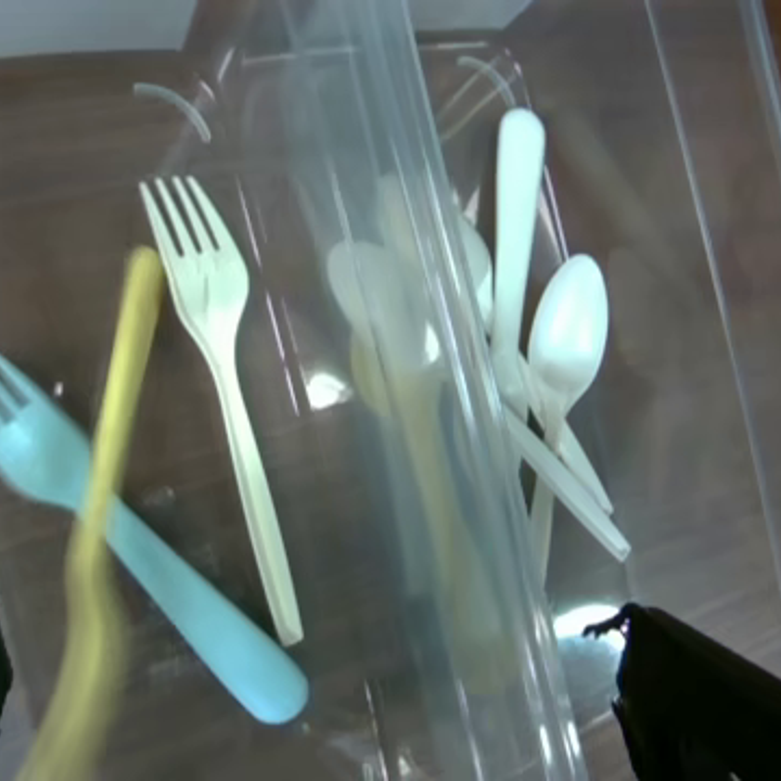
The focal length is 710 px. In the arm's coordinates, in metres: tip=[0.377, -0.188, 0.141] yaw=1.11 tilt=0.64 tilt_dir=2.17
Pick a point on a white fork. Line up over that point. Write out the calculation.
White fork: at (207, 270)
Going straight down, the gripper lands at: (159, 529)
Error right in the image ≈ 0.014 m
Error up in the image ≈ 0.091 m
Image right, in the arm's axes = (cos(yaw), sin(yaw)) = (cos(1.11), sin(1.11)) = (0.445, 0.896)
Image up, in the arm's axes = (-sin(yaw), cos(yaw)) = (-0.896, 0.445)
Move = error right × image right + error up × image up = 0.014 × (0.445, 0.896) + 0.091 × (-0.896, 0.445) = (-0.075, 0.053) m
New position = tip + move = (0.377, -0.188) + (-0.075, 0.053) = (0.302, -0.135) m
Length of the move = √((-0.075)² + 0.053²) = 0.092 m
Lined up already (within 0.02 m)? 0.092 ≥ 0.02, so no
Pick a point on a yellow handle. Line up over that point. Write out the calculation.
Yellow handle: at (66, 747)
Going straight down, the gripper lands at: (159, 529)
Error right in the image ≈ -0.027 m
Error up in the image ≈ -0.068 m
Image right, in the arm's axes = (cos(yaw), sin(yaw)) = (cos(1.11), sin(1.11)) = (0.445, 0.896)
Image up, in the arm's axes = (-sin(yaw), cos(yaw)) = (-0.896, 0.445)
Move = error right × image right + error up × image up = -0.027 × (0.445, 0.896) + (-0.068) × (-0.896, 0.445) = (0.049, -0.054) m
New position = tip + move = (0.377, -0.188) + (0.049, -0.054) = (0.426, -0.242) m
Length of the move = √(0.049² + (-0.054)²) = 0.073 m
Lined up already (within 0.02 m)? 0.073 ≥ 0.02, so no
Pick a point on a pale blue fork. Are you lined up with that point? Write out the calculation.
Pale blue fork: at (27, 437)
Going straight down, the gripper lands at: (159, 529)
Error right in the image ≈ -0.042 m
Error up in the image ≈ 0.031 m
Image right, in the arm's axes = (cos(yaw), sin(yaw)) = (cos(1.11), sin(1.11)) = (0.445, 0.896)
Image up, in the arm's axes = (-sin(yaw), cos(yaw)) = (-0.896, 0.445)
Move = error right × image right + error up × image up = -0.042 × (0.445, 0.896) + 0.031 × (-0.896, 0.445) = (-0.046, -0.024) m
New position = tip + move = (0.377, -0.188) + (-0.046, -0.024) = (0.331, -0.212) m
Length of the move = √((-0.046)² + (-0.024)²) = 0.052 m
Lined up (within 0.02 m)? 0.052 ≥ 0.02, so no
